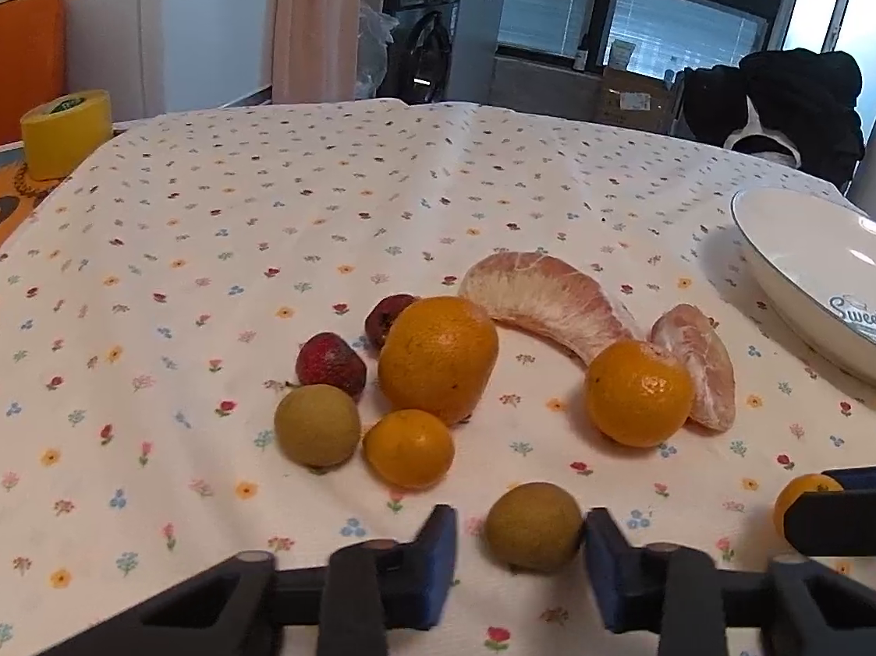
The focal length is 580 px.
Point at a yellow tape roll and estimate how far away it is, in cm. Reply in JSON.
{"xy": [68, 128], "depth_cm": 29.8}
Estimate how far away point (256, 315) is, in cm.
22.6
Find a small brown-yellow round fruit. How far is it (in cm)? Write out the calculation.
Pixel: (536, 519)
Edge pixels: (526, 569), (540, 482)
Size in the image = sqrt((540 - 526)**2 + (569 - 482)**2) = 88 px
Physical size ~ 2.5 cm
Depth = focal length * physical size / size in the image = 580 * 2.5 / 88 = 16.5 cm
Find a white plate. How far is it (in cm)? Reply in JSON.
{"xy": [865, 298], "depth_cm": 33.9}
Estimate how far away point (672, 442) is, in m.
0.214
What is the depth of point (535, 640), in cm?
14.7
